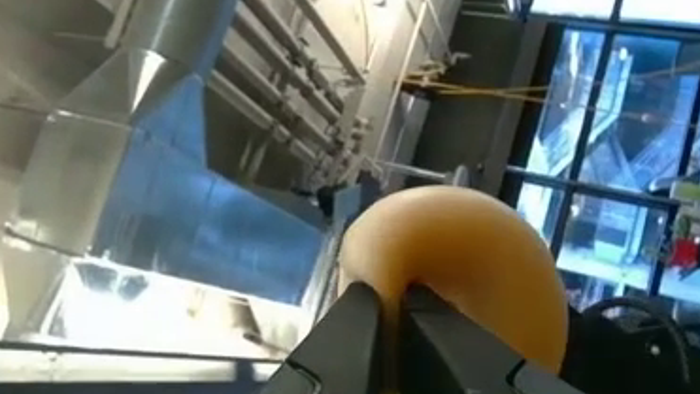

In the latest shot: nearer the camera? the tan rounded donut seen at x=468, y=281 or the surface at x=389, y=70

The tan rounded donut seen at x=468, y=281

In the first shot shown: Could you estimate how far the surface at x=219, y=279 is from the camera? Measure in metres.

Approx. 2.56 m

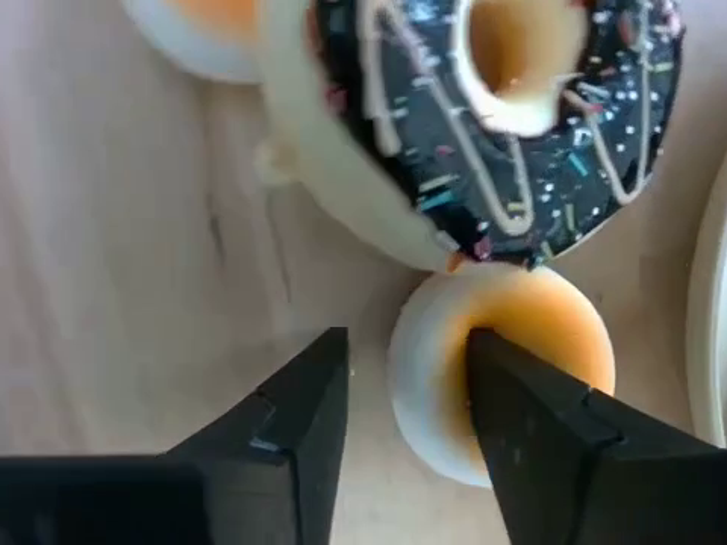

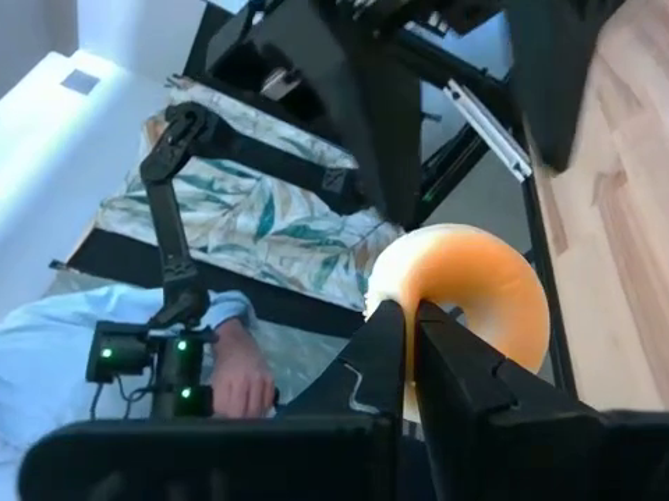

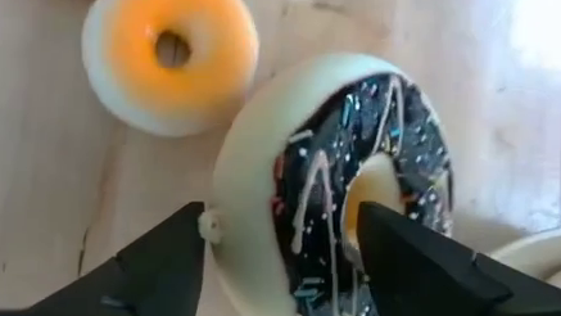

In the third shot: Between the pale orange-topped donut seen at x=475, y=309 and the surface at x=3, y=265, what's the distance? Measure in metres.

Approx. 3.54 m

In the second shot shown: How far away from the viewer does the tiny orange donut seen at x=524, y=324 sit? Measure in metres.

Approx. 0.10 m

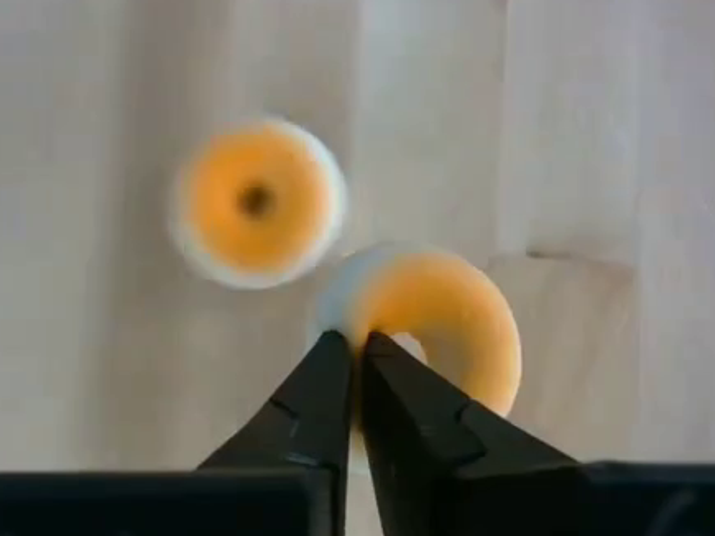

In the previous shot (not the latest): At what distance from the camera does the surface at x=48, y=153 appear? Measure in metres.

Approx. 0.12 m

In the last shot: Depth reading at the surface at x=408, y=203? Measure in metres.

Approx. 0.16 m

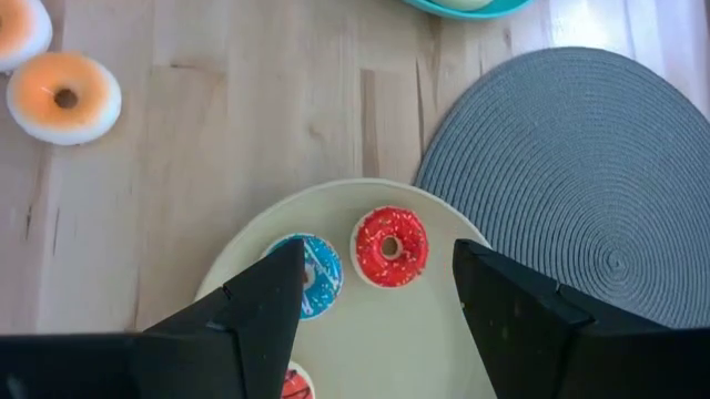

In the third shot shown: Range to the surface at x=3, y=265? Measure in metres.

Approx. 2.97 m

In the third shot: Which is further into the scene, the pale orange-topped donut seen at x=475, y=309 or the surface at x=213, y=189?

The surface at x=213, y=189

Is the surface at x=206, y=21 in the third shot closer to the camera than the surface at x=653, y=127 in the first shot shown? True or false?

True

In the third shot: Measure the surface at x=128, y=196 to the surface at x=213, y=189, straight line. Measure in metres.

Approx. 0.47 m

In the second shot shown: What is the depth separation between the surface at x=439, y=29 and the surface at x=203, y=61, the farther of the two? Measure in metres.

Approx. 0.03 m

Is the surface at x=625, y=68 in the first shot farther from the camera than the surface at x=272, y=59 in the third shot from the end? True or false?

True

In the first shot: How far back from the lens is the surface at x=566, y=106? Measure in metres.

Approx. 4.42 m

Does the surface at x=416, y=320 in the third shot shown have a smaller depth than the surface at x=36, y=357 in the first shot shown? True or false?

True

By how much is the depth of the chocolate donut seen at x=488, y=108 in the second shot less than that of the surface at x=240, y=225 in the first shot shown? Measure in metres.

2.53 m

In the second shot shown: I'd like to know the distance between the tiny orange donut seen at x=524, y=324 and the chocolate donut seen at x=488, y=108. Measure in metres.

Approx. 0.05 m

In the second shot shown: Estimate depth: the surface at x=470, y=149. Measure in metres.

Approx. 0.07 m

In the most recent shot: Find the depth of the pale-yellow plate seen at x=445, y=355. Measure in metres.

Approx. 0.24 m

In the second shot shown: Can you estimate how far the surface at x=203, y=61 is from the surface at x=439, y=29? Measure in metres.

Approx. 0.05 m

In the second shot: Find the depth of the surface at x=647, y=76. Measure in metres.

Approx. 0.08 m

